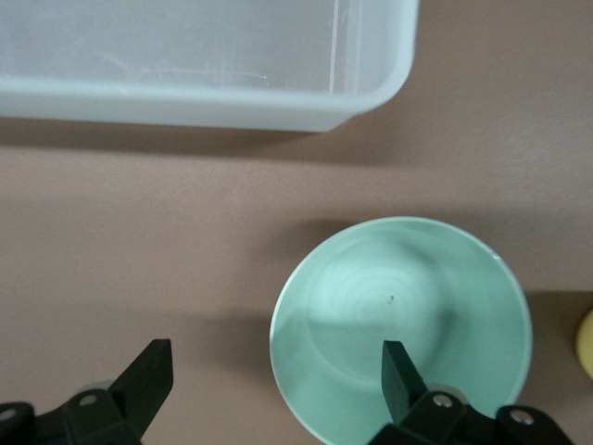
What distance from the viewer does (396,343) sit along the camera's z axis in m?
0.14

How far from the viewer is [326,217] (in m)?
0.20

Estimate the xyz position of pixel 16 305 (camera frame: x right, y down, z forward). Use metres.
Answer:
(-0.169, 0.047, 0.212)

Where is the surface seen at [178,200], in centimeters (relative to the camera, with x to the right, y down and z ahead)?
(-6.9, -1.5, 20.4)

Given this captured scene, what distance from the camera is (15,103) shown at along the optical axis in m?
0.14

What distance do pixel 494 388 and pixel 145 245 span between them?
201 mm

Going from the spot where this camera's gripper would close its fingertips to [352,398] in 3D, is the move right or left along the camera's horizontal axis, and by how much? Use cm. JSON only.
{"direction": "right", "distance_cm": 4.0}

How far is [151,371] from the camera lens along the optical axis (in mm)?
130

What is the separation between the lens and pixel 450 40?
193mm

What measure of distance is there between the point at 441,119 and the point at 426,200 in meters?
0.05

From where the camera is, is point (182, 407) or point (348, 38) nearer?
point (348, 38)

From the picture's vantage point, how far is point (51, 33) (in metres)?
0.20

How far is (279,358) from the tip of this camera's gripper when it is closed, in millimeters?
19

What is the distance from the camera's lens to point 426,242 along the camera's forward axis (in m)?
0.19

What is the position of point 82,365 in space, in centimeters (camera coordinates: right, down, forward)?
(-13.1, 8.4, 21.6)

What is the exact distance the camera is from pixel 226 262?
0.21m

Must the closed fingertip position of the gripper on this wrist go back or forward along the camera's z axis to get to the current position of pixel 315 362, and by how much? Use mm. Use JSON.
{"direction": "forward", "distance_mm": 43}

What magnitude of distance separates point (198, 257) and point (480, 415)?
6.16 inches

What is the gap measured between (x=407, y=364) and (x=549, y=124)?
16.1 cm

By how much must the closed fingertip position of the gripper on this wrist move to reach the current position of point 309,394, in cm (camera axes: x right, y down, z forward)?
(1.6, 2.6, 2.4)

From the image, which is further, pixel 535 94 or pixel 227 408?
pixel 227 408

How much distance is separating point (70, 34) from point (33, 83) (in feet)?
0.37

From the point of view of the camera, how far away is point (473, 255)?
0.571ft

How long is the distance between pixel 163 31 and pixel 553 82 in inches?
8.49
